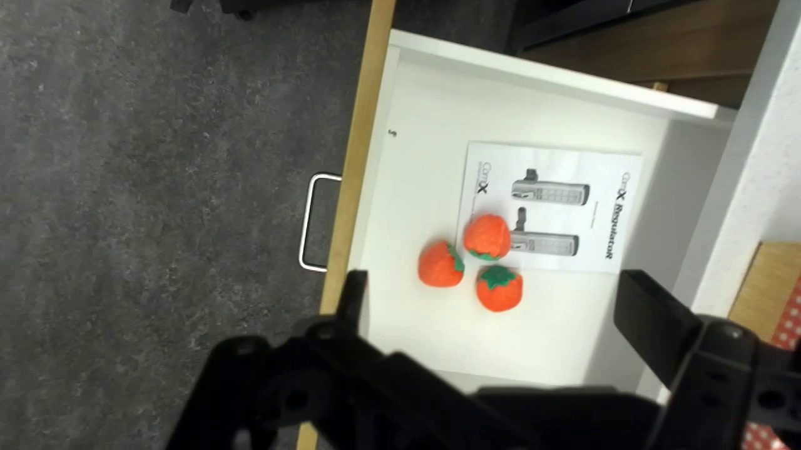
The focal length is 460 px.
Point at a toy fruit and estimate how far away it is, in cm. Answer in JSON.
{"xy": [499, 285], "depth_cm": 52.6}
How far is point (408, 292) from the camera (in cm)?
56.5
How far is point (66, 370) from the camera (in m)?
1.337
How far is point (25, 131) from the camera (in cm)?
115.3
